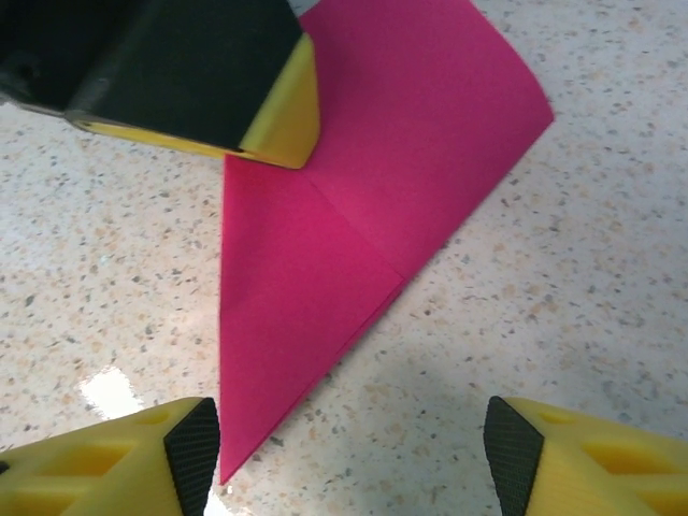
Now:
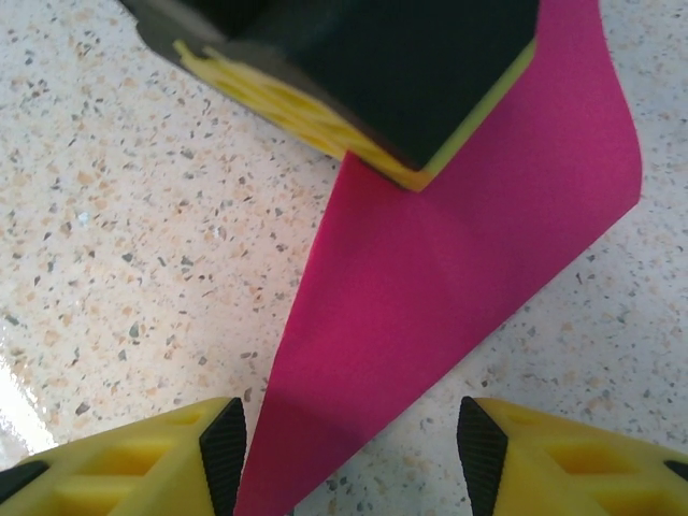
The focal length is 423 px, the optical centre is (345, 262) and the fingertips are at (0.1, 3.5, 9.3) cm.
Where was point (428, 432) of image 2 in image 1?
[383, 362]
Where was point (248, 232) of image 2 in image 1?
[217, 239]
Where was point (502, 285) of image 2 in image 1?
[423, 226]
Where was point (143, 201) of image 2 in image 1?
[140, 237]
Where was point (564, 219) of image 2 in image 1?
[472, 155]
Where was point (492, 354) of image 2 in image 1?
[431, 286]
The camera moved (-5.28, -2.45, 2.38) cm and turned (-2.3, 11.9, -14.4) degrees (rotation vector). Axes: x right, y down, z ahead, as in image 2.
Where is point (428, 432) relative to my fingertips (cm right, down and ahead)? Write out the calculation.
Same point in image 1: (383, 362)
Lens distortion: small
Without the rotation = (383, 362) rotated by (2.3, -11.9, 14.4) degrees = (272, 340)
Disparity in x = 272 - 428 = -156 px
Pixels from centre = 272 - 345 = -73 px
Depth = (focal length * move right - pixels from centre * move ahead) / disparity = (423 * (-5.28) - (-73) * 2.38) / (-156) = (-2233.44 - (-173.74)) / (-156) = -2059.7 / (-156) = 13.2 cm
Right of the camera = (x - centre x) * depth / focal length = (428 - 345) * 13.2 / 423 = 2.6 cm
Down from the camera = (y - centre y) * depth / focal length = (432 - 262) * 13.2 / 423 = 5.3 cm
From the fingertips = (right, down, depth) - fingertips = (2.6, 5.3, 13.2) - (0.1, 3.5, 9.3) = (2.5, 1.8, 3.9) cm
Between the fingers? no
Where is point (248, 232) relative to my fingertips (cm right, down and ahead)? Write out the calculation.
Same point in image 1: (217, 239)
Lens distortion: small
Without the rotation = (217, 239) rotated by (2.3, -11.9, 14.4) degrees = (127, 173)
Disparity in x = 127 - 248 = -121 px
Pixels from centre = 127 - 345 = -218 px
Depth = (focal length * move right - pixels from centre * move ahead) / disparity = (423 * (-5.28) - (-218) * 2.38) / (-121) = (-2233.44 - (-518.84)) / (-121) = -1714.6 / (-121) = 14.2 cm
Right of the camera = (x - centre x) * depth / focal length = (248 - 345) * 14.2 / 423 = -3.3 cm
Down from the camera = (y - centre y) * depth / focal length = (232 - 262) * 14.2 / 423 = -1.0 cm
From the fingertips = (right, down, depth) - fingertips = (-3.3, -1.0, 14.2) - (0.1, 3.5, 9.3) = (-3.4, -4.5, 4.9) cm
Between the fingers? no
